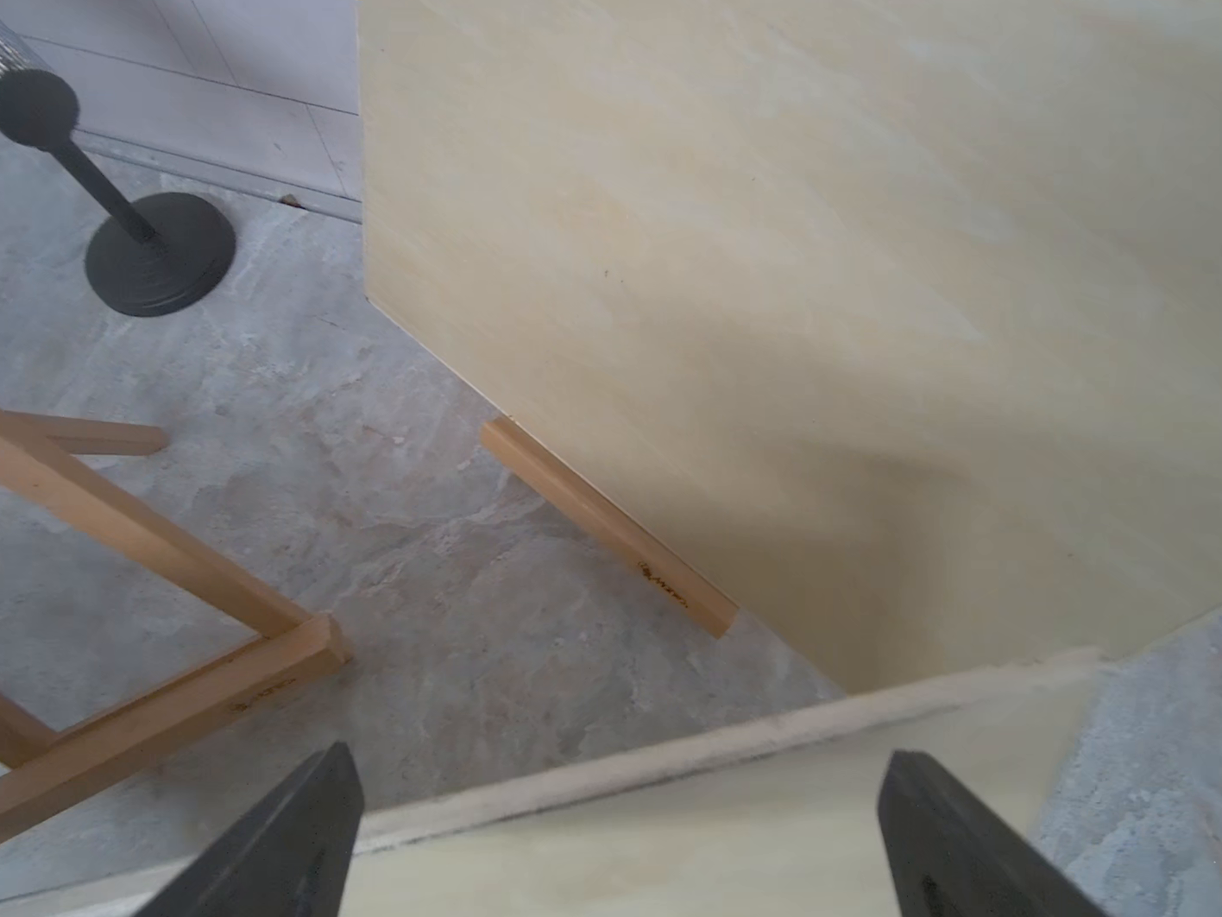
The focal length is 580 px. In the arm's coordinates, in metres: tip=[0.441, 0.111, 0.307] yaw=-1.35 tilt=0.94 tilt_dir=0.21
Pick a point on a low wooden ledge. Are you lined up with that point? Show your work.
Low wooden ledge: pixel (602, 524)
Spot straight below the gripper: (613, 766)
Gap right in the image ≈ -0.008 m
Gap up in the image ≈ 0.123 m
Image right, in the arm's axes = (cos(yaw), sin(yaw)) = (cos(-1.35), sin(-1.35)) = (0.219, -0.976)
Image up, in the arm's axes = (-sin(yaw), cos(yaw)) = (0.976, 0.219)
Move = gap right · image right + gap up · image up = -0.008 · (0.219, -0.976) + 0.123 · (0.976, 0.219) = (0.118, 0.035) m
New position = tip + move = (0.441, 0.111) + (0.118, 0.035) = (0.559, 0.146) m
Length of the move = √(0.118² + 0.035²) = 0.123 m
Lined up (within 0.02 m)? 0.123 ≥ 0.02, so no
